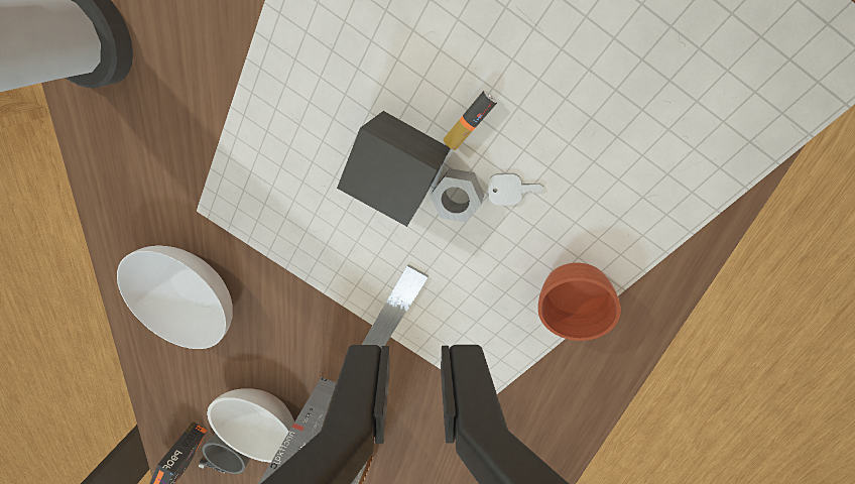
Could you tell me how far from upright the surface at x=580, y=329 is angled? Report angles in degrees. 7 deg
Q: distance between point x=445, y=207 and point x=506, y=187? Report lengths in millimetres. 55 millimeters
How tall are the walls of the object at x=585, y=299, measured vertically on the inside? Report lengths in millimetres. 30 millimeters
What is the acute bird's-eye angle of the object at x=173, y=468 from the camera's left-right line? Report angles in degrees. 59 deg
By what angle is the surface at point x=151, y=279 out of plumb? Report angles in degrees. 52 deg
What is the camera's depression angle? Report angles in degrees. 57 deg
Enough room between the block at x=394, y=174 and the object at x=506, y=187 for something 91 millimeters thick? nope
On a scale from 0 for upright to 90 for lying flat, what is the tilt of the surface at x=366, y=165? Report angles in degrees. 90 deg
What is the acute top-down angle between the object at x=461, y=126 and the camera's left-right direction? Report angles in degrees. 52 deg
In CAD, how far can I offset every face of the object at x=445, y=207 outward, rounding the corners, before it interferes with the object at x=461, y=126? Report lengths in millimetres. 20 millimeters
